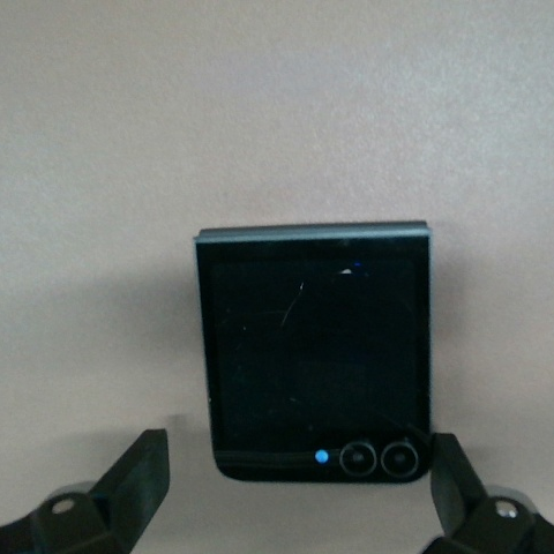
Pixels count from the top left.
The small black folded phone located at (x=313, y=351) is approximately 7 centimeters in width.
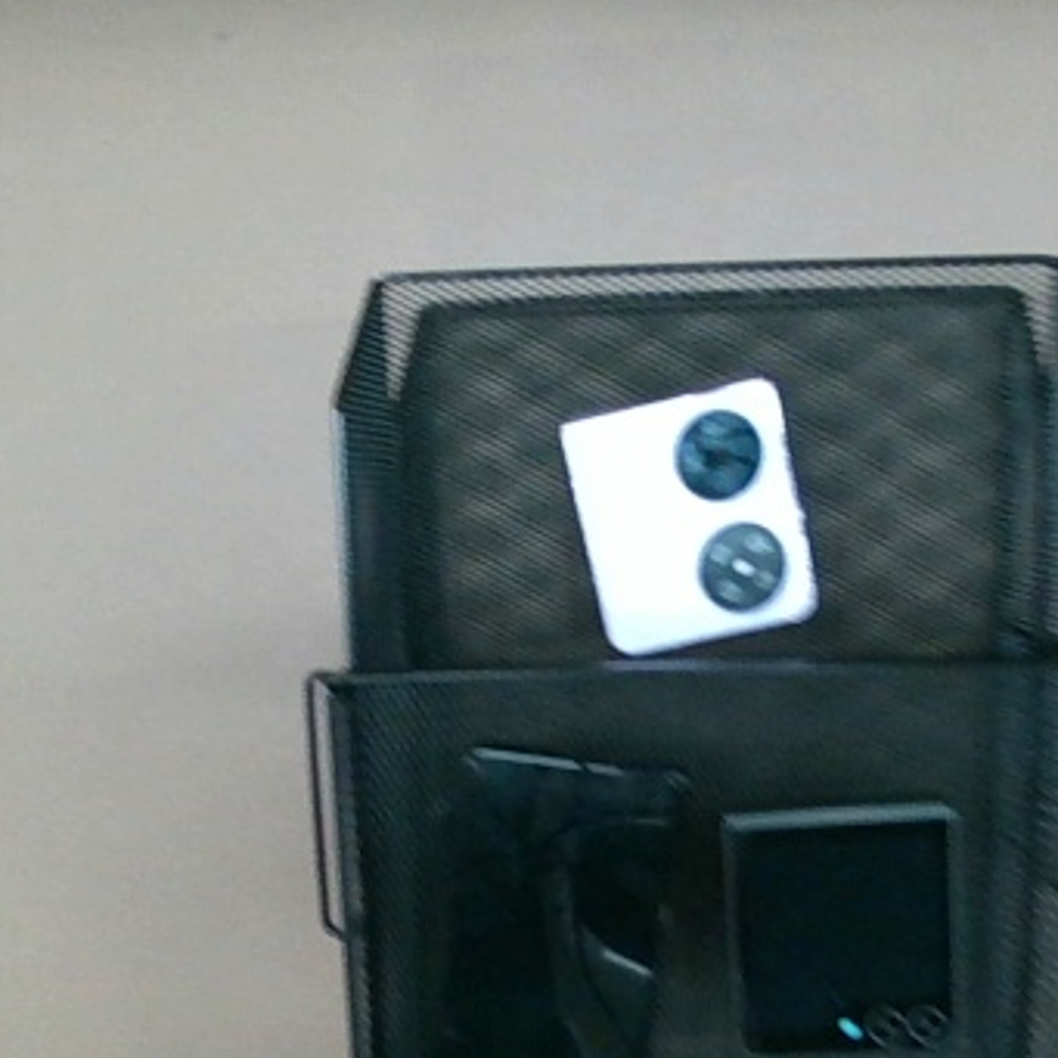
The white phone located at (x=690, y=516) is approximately 8 centimeters in width.
